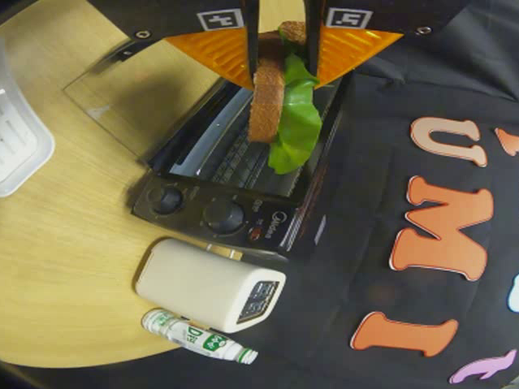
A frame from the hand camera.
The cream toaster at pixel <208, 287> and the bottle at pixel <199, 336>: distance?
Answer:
13.8cm
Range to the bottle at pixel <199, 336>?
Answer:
34.2cm
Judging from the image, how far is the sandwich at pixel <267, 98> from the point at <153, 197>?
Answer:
19.2cm
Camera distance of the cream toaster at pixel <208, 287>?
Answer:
29.1cm
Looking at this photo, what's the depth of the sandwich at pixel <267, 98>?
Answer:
11.6cm
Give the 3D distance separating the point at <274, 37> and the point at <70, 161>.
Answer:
21.1cm
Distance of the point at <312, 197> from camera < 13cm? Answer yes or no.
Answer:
no
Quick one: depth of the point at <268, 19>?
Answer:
46.5cm
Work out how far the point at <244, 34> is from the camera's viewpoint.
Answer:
8.3cm
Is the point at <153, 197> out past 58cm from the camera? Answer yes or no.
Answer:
no
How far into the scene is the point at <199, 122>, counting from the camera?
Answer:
33.0cm
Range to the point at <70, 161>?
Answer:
20.0cm
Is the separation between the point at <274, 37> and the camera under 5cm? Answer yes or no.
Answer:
no
